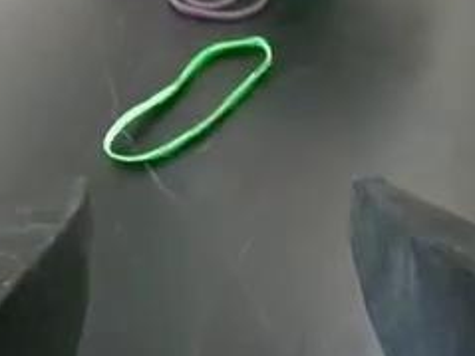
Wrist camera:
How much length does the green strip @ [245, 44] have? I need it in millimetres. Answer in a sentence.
The overall length of the green strip @ [245, 44] works out to 78 millimetres.
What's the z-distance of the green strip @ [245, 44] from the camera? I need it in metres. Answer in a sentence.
The camera sees the green strip @ [245, 44] at a depth of 0.268 metres.
